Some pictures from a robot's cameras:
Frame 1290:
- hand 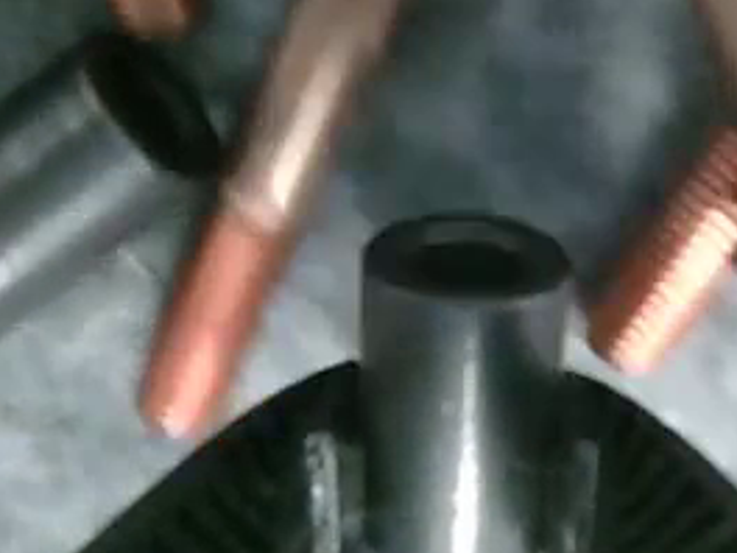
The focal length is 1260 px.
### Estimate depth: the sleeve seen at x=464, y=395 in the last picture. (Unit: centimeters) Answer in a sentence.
From where the picture was taken, the sleeve seen at x=464, y=395 in the last picture is about 10.7 centimeters away.

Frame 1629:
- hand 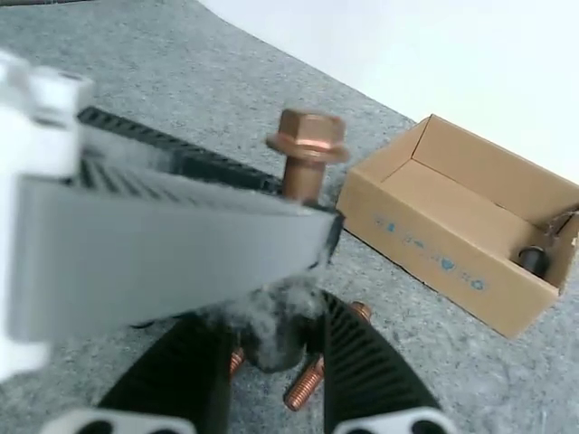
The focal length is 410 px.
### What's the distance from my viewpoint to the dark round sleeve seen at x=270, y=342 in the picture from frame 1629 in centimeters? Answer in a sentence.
Judging by eye, the dark round sleeve seen at x=270, y=342 in the picture from frame 1629 is 11.7 centimeters from the camera.

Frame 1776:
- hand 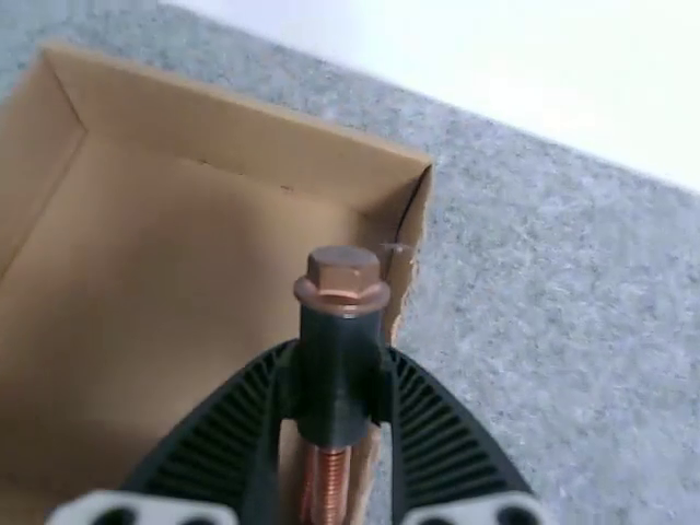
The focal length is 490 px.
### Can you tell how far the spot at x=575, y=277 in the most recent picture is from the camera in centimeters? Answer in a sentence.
The depth of the spot at x=575, y=277 in the most recent picture is 24.5 centimeters.

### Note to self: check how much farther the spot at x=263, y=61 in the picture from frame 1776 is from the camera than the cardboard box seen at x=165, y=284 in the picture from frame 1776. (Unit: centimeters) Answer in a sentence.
The depth gap between the cardboard box seen at x=165, y=284 in the picture from frame 1776 and the farther spot at x=263, y=61 in the picture from frame 1776 is 5.5 centimeters.

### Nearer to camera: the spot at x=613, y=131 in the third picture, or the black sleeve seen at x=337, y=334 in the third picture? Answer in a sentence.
Looking at the spot at x=613, y=131 in the third picture and the black sleeve seen at x=337, y=334 in the third picture, what sits nearer the lens is the black sleeve seen at x=337, y=334 in the third picture.

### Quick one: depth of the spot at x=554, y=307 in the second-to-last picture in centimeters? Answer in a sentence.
The image puts the spot at x=554, y=307 in the second-to-last picture at a depth of 30.2 centimeters.

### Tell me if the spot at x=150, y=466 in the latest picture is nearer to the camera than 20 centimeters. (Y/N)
Y.

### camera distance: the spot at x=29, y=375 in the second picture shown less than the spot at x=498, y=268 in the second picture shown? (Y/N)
Y.

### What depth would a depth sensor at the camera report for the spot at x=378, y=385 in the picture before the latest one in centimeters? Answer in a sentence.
The spot at x=378, y=385 in the picture before the latest one appears at a camera distance of 8.6 centimeters.

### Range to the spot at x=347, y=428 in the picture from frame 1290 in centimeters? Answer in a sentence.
The spot at x=347, y=428 in the picture from frame 1290 appears at a camera distance of 11.6 centimeters.

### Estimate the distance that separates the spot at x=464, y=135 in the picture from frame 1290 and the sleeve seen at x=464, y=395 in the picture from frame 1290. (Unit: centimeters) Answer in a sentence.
In the real scene, the spot at x=464, y=135 in the picture from frame 1290 and the sleeve seen at x=464, y=395 in the picture from frame 1290 are separated by 2.8 centimeters, point to point.

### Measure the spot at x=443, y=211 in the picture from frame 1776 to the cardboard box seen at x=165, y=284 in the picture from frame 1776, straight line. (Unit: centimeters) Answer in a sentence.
The spot at x=443, y=211 in the picture from frame 1776 and the cardboard box seen at x=165, y=284 in the picture from frame 1776 are 13.6 centimeters apart.

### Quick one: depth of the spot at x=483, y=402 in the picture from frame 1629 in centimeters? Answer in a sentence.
The scene depth at the spot at x=483, y=402 in the picture from frame 1629 is 23.1 centimeters.

